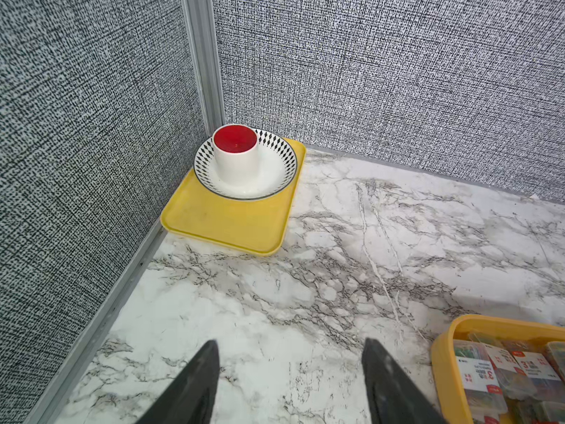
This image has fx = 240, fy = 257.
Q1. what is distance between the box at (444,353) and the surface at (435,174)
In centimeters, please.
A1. Roughly 39.2 centimeters

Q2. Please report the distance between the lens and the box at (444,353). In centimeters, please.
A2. Roughly 29.4 centimeters

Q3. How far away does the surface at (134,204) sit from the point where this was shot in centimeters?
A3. Roughly 41.5 centimeters

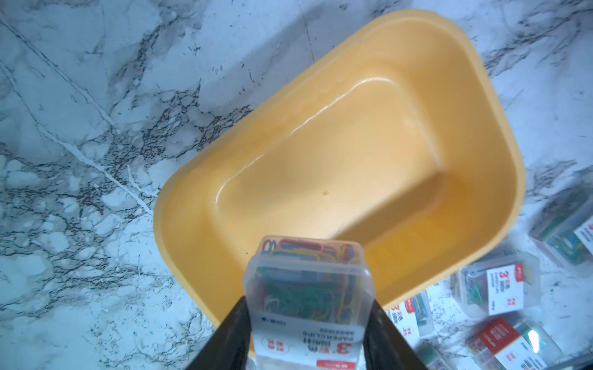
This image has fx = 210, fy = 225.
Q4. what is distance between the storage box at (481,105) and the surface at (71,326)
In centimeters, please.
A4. Roughly 43.9 centimeters

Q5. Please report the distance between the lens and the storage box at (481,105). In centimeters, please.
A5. Roughly 12.8 centimeters

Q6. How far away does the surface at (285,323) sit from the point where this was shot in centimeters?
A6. Roughly 7.7 centimeters

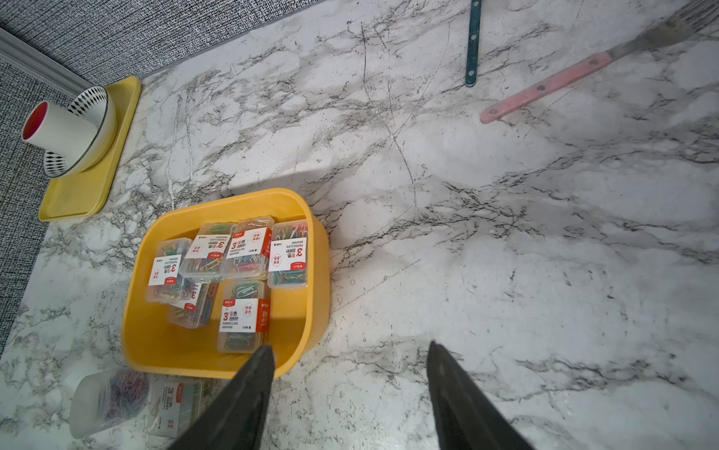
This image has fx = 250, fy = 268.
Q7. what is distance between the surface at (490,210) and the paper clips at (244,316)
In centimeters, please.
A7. Roughly 27.8 centimeters

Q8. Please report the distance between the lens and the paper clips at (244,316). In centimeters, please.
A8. Roughly 27.7 centimeters

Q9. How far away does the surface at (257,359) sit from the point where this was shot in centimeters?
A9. Roughly 8.4 centimeters

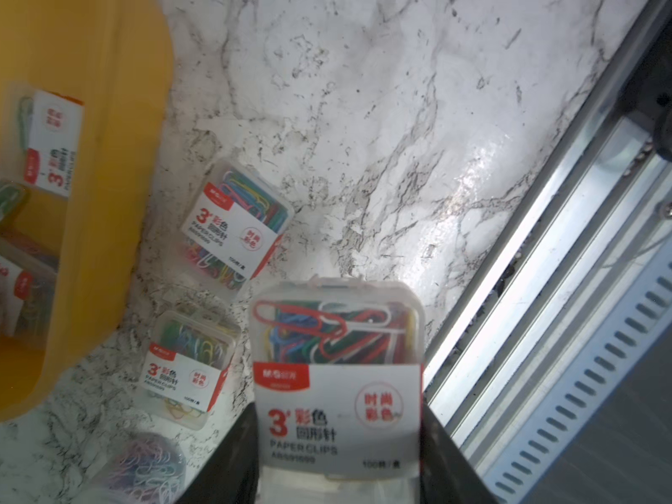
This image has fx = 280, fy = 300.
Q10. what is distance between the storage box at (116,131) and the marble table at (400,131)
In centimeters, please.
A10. Roughly 15.0 centimeters

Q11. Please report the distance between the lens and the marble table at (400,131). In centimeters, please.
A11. Roughly 17.4 centimeters

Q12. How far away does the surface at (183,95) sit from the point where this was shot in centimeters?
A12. Roughly 17.0 centimeters

